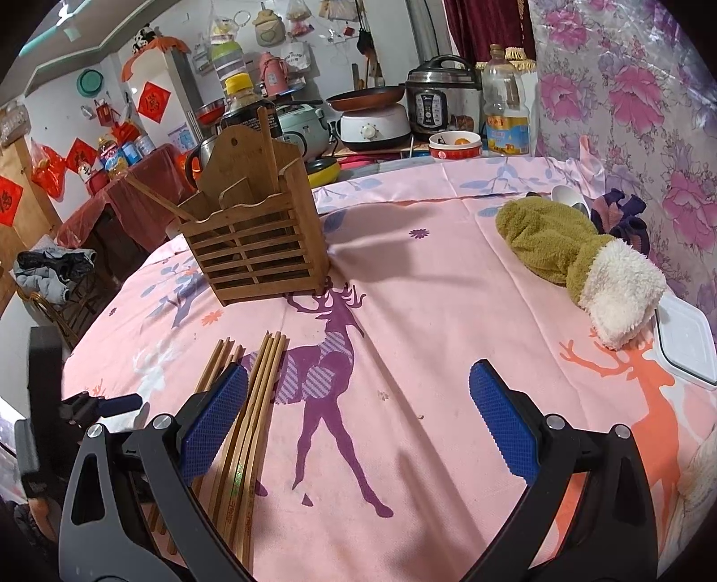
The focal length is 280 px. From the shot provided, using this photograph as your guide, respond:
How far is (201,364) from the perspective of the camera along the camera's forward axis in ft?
0.808

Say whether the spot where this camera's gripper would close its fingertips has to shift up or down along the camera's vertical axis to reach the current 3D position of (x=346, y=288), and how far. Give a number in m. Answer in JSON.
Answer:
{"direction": "up", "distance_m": 0.035}

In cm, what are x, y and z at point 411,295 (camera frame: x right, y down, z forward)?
(5.0, 0.8, 26.0)

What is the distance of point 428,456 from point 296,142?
34.47 inches

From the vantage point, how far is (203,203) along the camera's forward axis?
0.945 ft

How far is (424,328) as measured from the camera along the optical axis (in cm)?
22.5

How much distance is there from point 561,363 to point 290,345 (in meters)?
0.233

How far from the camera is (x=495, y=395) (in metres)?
0.084

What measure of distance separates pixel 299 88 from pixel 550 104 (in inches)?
73.91

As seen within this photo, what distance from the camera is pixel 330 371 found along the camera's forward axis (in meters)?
0.212

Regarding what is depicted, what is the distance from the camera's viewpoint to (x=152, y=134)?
1697 mm

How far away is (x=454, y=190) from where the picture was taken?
1.383 feet

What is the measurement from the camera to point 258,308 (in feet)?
0.991

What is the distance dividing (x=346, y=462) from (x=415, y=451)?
4.5 centimetres

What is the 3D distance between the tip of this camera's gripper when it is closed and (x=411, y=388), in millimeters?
76

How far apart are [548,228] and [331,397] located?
250mm

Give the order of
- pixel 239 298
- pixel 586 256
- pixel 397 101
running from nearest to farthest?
pixel 586 256 → pixel 239 298 → pixel 397 101

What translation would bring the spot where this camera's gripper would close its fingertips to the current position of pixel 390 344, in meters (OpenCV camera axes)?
(0.024, 0.010, 0.090)

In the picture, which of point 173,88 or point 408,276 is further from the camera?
point 173,88

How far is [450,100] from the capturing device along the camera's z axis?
2.094ft

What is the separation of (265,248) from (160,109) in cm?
254.9

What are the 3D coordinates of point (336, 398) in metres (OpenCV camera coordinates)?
(-0.017, 0.083, 0.193)

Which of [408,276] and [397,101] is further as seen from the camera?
[397,101]

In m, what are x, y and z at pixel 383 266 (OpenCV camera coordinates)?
(0.027, -0.022, 0.303)

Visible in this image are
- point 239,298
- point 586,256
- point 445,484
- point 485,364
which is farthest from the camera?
point 239,298

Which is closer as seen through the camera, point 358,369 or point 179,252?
point 358,369

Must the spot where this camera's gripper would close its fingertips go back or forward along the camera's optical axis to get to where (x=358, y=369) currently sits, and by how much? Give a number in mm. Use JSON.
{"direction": "forward", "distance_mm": 79}
